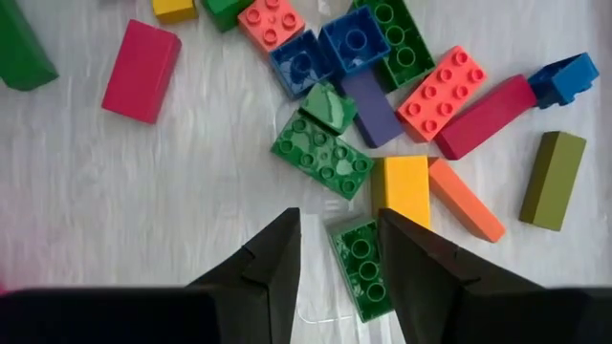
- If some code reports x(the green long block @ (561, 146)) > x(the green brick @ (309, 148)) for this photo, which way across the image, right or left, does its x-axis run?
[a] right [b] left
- [a] right
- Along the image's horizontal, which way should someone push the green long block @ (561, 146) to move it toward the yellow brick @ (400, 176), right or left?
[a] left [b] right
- [a] left
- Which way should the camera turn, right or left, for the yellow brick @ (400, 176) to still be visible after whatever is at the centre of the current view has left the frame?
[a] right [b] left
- [a] right
